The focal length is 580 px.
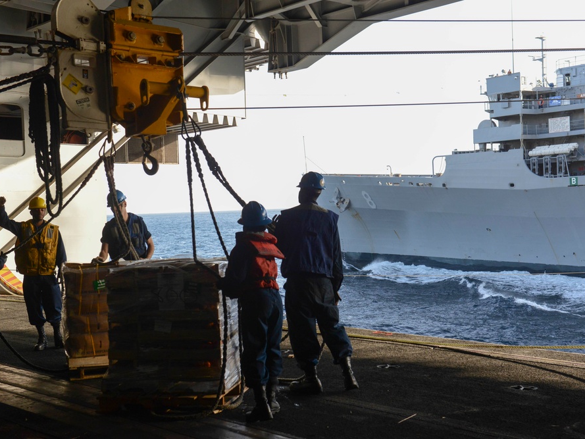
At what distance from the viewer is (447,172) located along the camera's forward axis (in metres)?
29.9

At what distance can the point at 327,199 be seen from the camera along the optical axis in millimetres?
35761

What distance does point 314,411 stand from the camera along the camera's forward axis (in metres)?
4.24

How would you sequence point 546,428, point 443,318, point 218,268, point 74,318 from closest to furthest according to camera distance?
point 546,428 < point 218,268 < point 74,318 < point 443,318

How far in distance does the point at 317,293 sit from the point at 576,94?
101ft

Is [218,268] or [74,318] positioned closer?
[218,268]

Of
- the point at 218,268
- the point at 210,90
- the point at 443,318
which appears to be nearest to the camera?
the point at 218,268

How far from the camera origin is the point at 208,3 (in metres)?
10.3

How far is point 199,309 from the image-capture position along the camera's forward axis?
4391 millimetres

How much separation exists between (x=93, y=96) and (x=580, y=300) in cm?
2547

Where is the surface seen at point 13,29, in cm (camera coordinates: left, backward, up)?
(505, -1051, 343)

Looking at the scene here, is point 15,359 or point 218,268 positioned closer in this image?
point 218,268

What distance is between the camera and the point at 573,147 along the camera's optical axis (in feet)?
92.8

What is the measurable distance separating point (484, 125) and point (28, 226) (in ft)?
97.0

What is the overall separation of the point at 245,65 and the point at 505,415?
11.3 meters

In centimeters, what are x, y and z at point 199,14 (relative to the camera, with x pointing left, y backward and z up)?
(164, -1025, 362)

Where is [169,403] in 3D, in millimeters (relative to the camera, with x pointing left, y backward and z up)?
(898, -4238, -1340)

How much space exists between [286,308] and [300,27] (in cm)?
813

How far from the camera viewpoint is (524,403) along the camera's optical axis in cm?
433

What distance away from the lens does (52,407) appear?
442 centimetres

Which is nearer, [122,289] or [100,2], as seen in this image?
[122,289]

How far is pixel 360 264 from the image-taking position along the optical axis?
3562cm

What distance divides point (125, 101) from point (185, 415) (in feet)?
7.68
